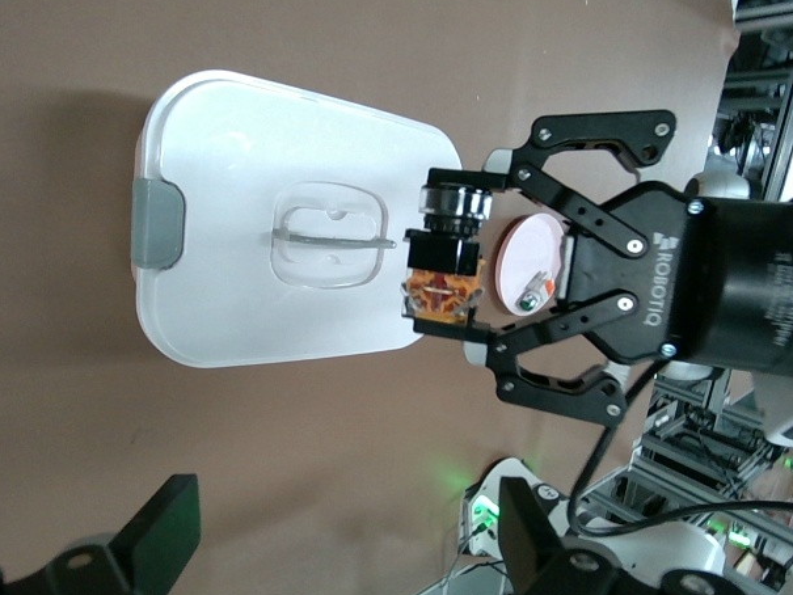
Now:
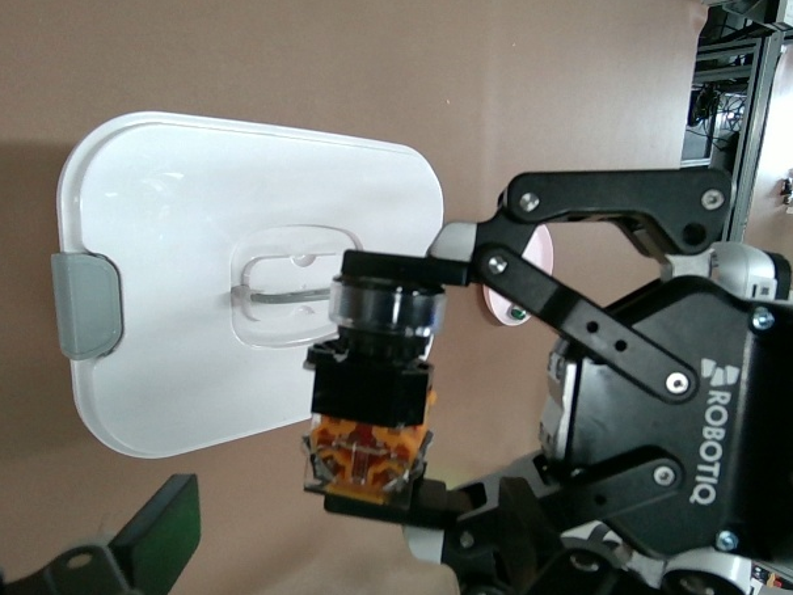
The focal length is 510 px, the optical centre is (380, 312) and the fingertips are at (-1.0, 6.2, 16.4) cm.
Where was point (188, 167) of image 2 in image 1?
[249, 120]
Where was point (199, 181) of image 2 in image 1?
[257, 134]
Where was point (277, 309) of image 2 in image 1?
[309, 254]
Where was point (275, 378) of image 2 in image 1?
[302, 314]
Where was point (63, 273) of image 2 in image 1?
[142, 194]
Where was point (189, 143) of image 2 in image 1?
[252, 100]
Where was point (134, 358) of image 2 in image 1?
[189, 275]
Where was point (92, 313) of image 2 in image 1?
[161, 231]
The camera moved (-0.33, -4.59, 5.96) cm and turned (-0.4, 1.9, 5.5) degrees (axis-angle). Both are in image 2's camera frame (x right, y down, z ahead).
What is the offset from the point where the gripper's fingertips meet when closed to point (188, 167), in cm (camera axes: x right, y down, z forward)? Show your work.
In image 1: (249, 120)
Lens distortion: small
Corrected for the turn = (249, 120) rotated by (0.4, -1.9, -5.5) degrees = (212, 128)
Shift in y = 128 - 167 = -39 px
Pixels from centre = 128 - 312 = -184 px
Depth = (focal length * move down - pixels from centre * move ahead) / shift = (510 * (-4.59) - (-184) * 5.96) / (-39) = (-2340.9 - (-1096.64)) / (-39) = -1244.26 / (-39) = 31.9 cm
Right of the camera = (x - centre x) * depth / focal length = (188 - 380) * 31.9 / 510 = -12.0 cm
Down from the camera = (y - centre y) * depth / focal length = (167 - 312) * 31.9 / 510 = -9.1 cm
Offset = (right, down, depth) - fingertips = (-12.0, -9.1, 31.9) - (-1.0, 6.2, 16.4) = (-11.0, -15.3, 15.5) cm
Between the fingers? no
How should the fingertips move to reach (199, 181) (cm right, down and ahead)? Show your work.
In image 1: (257, 134)
Lens distortion: small
Corrected for the turn = (257, 134) rotated by (0.4, -1.9, -5.5) degrees = (222, 142)
Shift in y = 142 - 181 = -39 px
Pixels from centre = 142 - 312 = -170 px
Depth = (focal length * move down - pixels from centre * move ahead) / shift = (510 * (-4.59) - (-170) * 5.96) / (-39) = (-2340.9 - (-1013.2)) / (-39) = -1327.7 / (-39) = 34.0 cm
Right of the camera = (x - centre x) * depth / focal length = (199 - 380) * 34.0 / 510 = -12.1 cm
Down from the camera = (y - centre y) * depth / focal length = (181 - 312) * 34.0 / 510 = -8.7 cm
Offset = (right, down, depth) - fingertips = (-12.1, -8.7, 34.0) - (-1.0, 6.2, 16.4) = (-11.1, -14.9, 17.6) cm
Between the fingers? no
